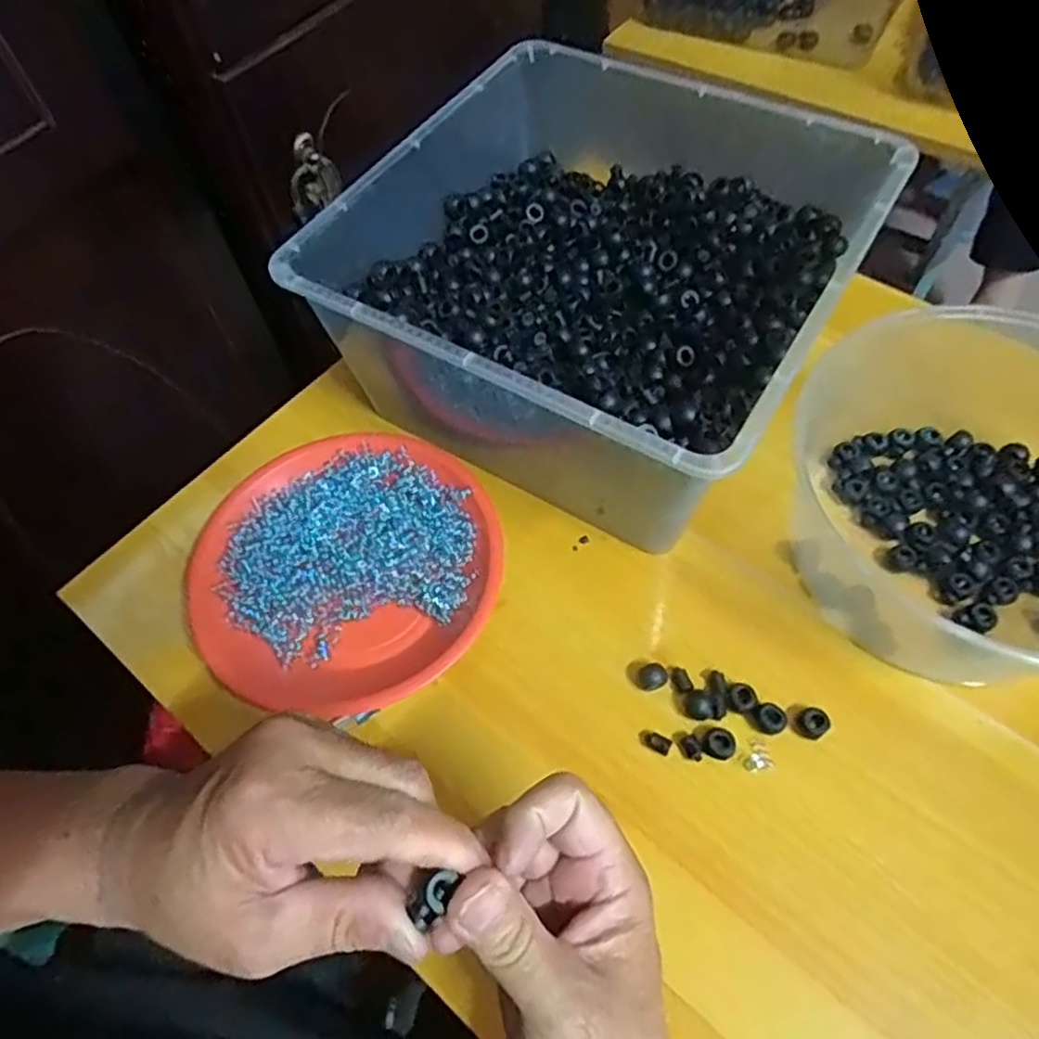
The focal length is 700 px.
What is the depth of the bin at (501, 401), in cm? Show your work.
Opposite edges: (321, 210), (753, 451)
True size ~ 33.9 cm
Size in pixels = sqrt((753 - 321)**2 + (451 - 210)**2) = 495 px
Depth = focal length * true size / size in pixels = 700 * 33.9 / 495 = 47.9 cm
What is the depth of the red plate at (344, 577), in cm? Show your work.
Opposite edges: (183, 579), (502, 579)
True size ~ 20.6 cm
Size in pixels = 502 - 183 = 319 px
Depth = focal length * true size / size in pixels = 700 * 20.6 / 319 = 45.2 cm
